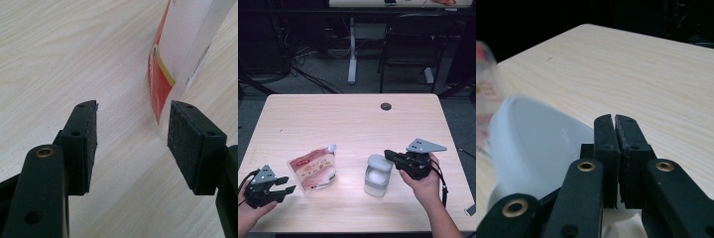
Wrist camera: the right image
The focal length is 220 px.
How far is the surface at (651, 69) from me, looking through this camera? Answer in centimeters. ~42.3 centimeters.
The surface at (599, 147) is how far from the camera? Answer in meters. ~0.081 meters.
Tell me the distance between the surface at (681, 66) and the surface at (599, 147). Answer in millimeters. ~391 millimeters.
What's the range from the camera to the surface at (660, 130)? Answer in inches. ~11.9 inches.
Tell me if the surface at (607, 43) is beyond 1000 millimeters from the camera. No.
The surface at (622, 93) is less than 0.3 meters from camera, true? No.
